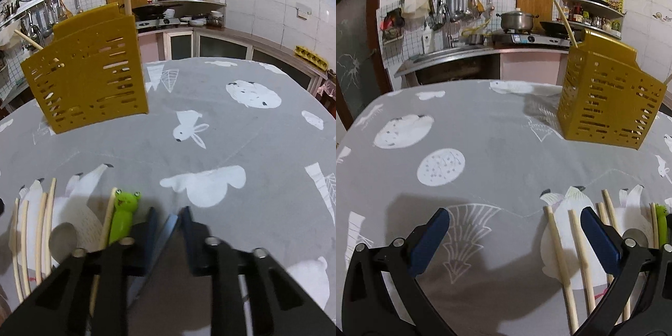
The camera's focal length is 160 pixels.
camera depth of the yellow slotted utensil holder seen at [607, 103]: 0.163 m
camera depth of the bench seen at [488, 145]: 0.204 m
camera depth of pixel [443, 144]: 0.204 m
